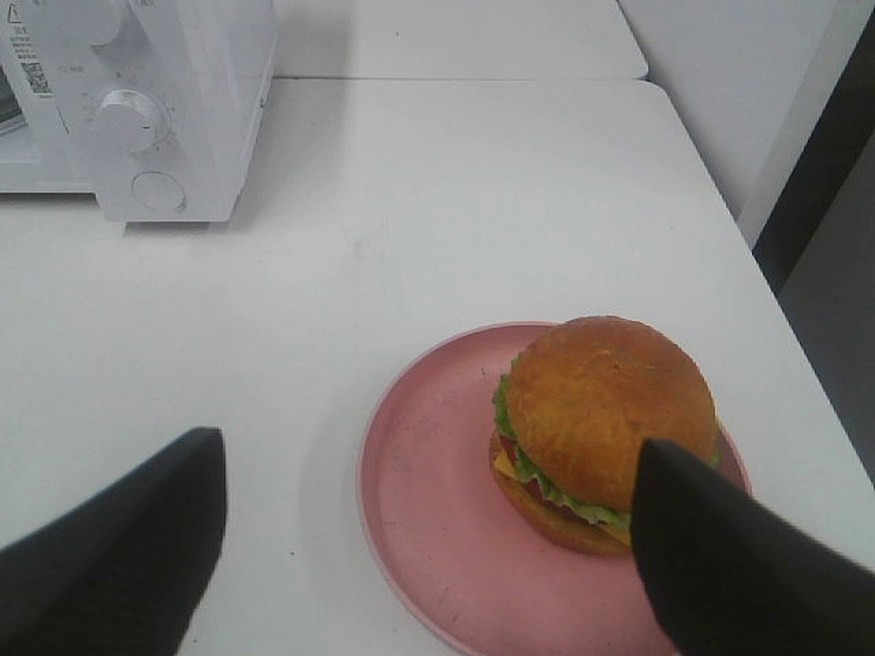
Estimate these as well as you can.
TCP move to the pink plate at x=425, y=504 (L/R, U/D, F/B) - Left by 0.2 cm, down by 16.4 cm, forward by 20.9 cm
the burger approach-axis distance ahead of gripper - 16.4 cm
the burger side relative to gripper (left/right) - Right
